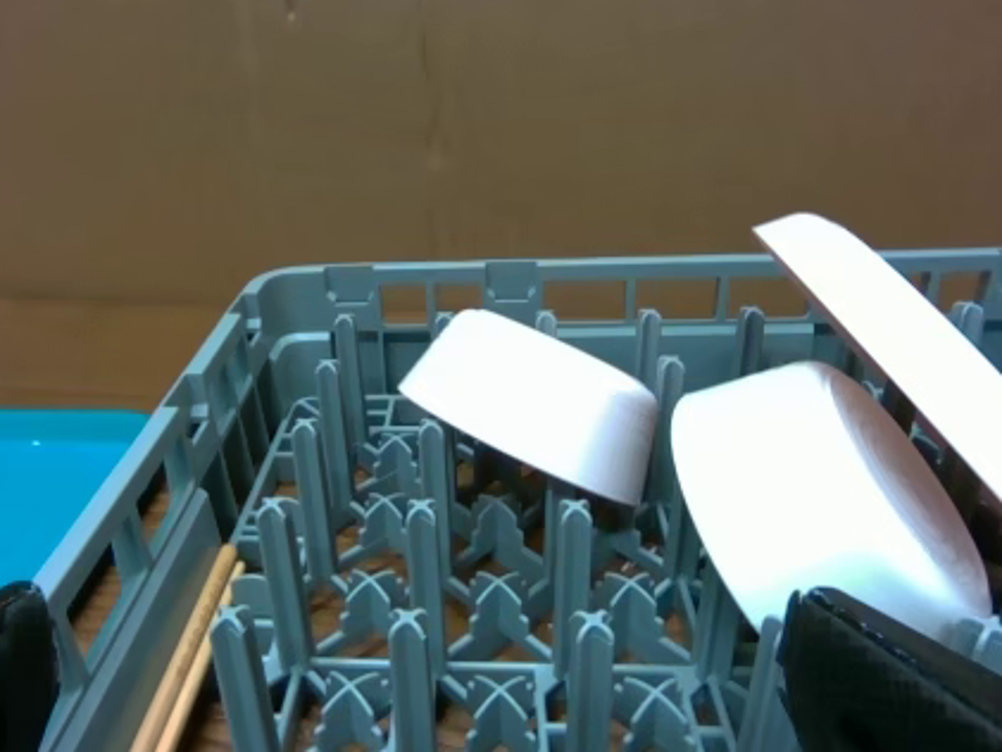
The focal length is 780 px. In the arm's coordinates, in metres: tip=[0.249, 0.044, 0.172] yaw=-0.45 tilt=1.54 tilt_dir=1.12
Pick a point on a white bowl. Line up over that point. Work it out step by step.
White bowl: at (503, 381)
Going straight down, the gripper lands: below the image
Error right in the image ≈ 0.029 m
Error up in the image ≈ 0.200 m
Image right, in the arm's axes = (cos(yaw), sin(yaw)) = (cos(-0.45), sin(-0.45)) = (0.900, -0.435)
Image up, in the arm's axes = (-sin(yaw), cos(yaw)) = (0.435, 0.900)
Move = error right × image right + error up × image up = 0.029 × (0.900, -0.435) + 0.200 × (0.435, 0.900) = (0.113, 0.167) m
Target = tip + move = (0.249, 0.044) + (0.113, 0.167) = (0.362, 0.211) m
Length of the move = √(0.113² + 0.167²) = 0.202 m
Already lined up (within 0.02 m)? 0.202 ≥ 0.02, so no
